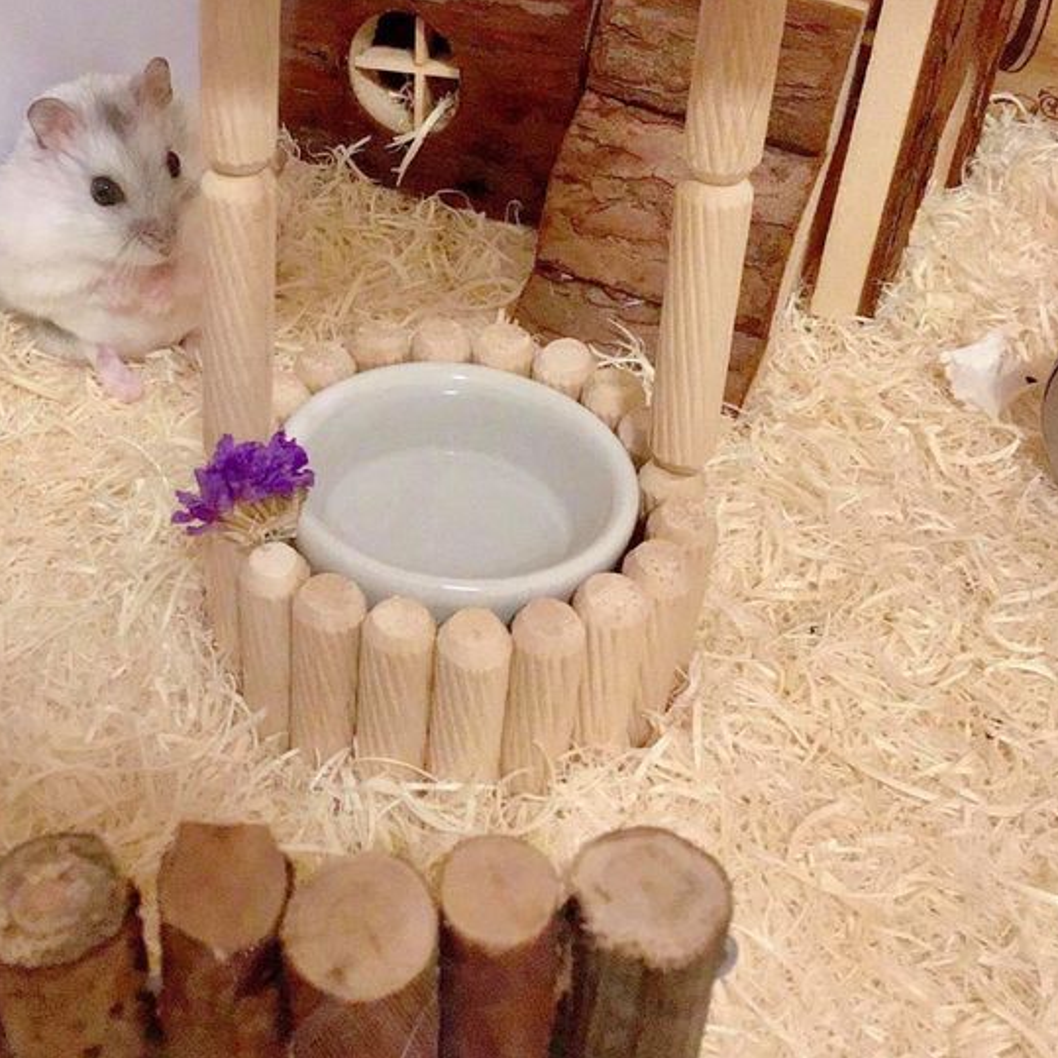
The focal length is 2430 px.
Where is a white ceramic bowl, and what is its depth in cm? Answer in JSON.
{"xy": [460, 489], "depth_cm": 39.9}
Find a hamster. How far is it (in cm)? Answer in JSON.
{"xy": [101, 222], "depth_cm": 45.3}
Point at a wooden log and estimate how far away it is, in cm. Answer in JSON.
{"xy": [230, 1027], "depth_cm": 27.4}
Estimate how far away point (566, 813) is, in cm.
36.6
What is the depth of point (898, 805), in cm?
37.8
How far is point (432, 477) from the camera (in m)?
0.40
